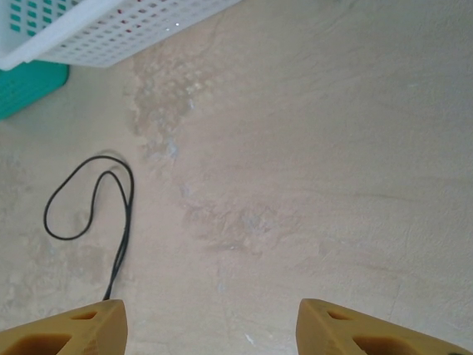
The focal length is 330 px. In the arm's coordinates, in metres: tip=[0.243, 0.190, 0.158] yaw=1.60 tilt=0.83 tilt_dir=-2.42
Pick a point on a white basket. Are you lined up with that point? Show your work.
White basket: at (96, 32)
Going straight down, the gripper lands at: (342, 273)
Error right in the picture ≈ -0.164 m
Error up in the picture ≈ 0.190 m
Picture right, in the arm's axes = (cos(yaw), sin(yaw)) = (cos(1.60), sin(1.60)) = (-0.029, 1.000)
Picture up, in the arm's axes = (-sin(yaw), cos(yaw)) = (-1.000, -0.029)
Move = error right × picture right + error up × picture up = -0.164 × (-0.029, 1.000) + 0.190 × (-1.000, -0.029) = (-0.185, -0.170) m
Target = tip + move = (0.243, 0.190) + (-0.185, -0.170) = (0.058, 0.020) m
Length of the move = √((-0.185)² + (-0.170)²) = 0.251 m
Lined up (within 0.02 m)? 0.251 ≥ 0.02, so no
